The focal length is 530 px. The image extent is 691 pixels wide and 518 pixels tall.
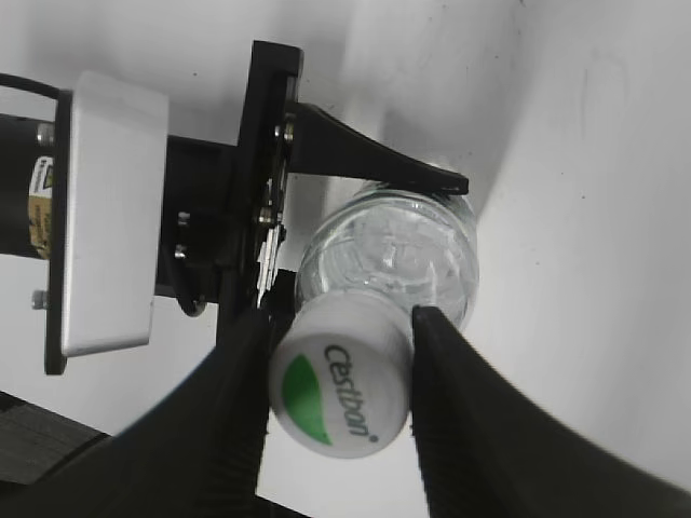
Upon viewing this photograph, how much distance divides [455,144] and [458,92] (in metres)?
0.024

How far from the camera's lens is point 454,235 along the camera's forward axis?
17.2cm

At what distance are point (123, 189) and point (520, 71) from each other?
0.188 metres

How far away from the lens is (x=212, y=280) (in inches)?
7.87

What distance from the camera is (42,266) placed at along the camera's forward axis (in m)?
0.333

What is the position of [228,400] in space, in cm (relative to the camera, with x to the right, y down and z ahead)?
(-1.8, 2.5, 8.2)

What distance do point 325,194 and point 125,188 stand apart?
159 mm

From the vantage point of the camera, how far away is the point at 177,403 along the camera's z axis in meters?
0.081

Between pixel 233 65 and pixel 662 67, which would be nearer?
pixel 662 67

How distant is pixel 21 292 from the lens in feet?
1.125

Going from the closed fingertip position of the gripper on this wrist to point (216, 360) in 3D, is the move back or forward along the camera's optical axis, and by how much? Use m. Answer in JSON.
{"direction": "back", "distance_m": 0.028}

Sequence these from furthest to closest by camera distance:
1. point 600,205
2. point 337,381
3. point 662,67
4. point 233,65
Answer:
point 233,65 → point 600,205 → point 662,67 → point 337,381

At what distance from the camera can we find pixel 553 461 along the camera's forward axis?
65mm

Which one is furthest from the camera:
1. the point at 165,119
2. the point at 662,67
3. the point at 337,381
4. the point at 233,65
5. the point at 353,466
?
the point at 353,466

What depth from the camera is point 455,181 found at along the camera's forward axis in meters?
0.207

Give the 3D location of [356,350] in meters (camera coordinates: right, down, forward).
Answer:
(0.002, 0.023, 0.108)

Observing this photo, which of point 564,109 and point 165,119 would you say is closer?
point 165,119

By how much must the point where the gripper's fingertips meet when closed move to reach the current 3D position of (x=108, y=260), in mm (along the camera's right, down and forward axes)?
(-59, -20, 13)

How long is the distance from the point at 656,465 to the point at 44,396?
378mm

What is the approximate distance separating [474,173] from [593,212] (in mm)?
58

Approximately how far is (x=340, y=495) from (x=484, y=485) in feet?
0.978

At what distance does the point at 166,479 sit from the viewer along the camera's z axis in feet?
0.204

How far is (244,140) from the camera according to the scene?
0.196 metres

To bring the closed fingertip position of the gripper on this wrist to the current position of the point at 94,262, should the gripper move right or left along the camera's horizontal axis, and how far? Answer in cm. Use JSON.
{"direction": "left", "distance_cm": 6.2}

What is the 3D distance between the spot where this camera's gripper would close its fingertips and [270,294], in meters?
0.109

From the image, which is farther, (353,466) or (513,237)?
(353,466)

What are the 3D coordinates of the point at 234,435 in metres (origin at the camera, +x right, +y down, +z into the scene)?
(-0.017, 0.030, 0.082)
